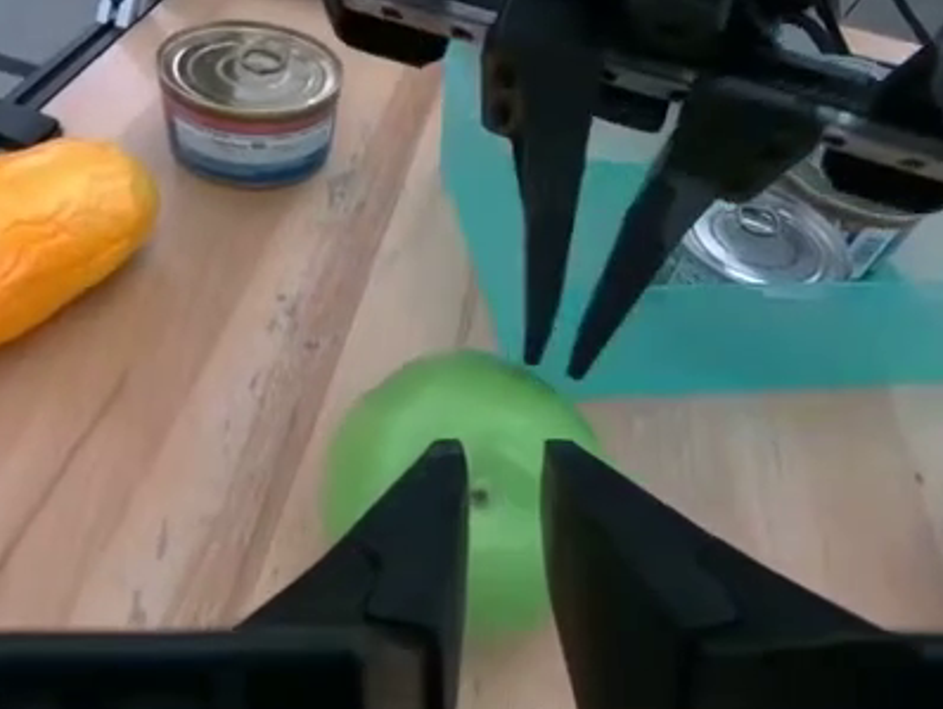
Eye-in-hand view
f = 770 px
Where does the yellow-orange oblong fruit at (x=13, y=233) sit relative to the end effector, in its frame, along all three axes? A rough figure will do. 15 cm left / 0 cm up / 15 cm forward.
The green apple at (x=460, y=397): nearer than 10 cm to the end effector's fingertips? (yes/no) Yes.
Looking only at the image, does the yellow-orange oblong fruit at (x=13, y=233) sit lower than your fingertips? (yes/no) No.
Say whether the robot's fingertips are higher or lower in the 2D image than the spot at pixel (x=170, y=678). Higher.
